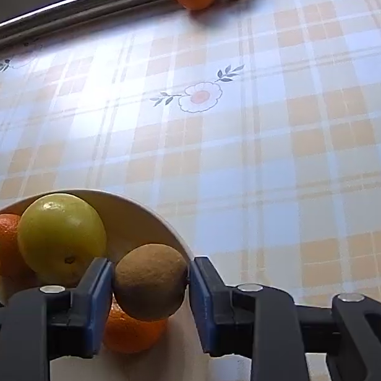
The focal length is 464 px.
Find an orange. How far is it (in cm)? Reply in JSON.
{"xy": [131, 331], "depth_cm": 19.3}
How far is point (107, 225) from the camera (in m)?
0.252
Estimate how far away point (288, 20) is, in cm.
33.7
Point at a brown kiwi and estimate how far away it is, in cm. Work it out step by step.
Pixel: (151, 281)
Edges: (151, 243), (151, 321)
Size in the image = 321 - 243 = 78 px
True size ≈ 2.4 cm
Distance from the camera = focal length · true size / size in the image = 464 · 2.4 / 78 = 14.3 cm
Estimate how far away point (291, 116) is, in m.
0.276
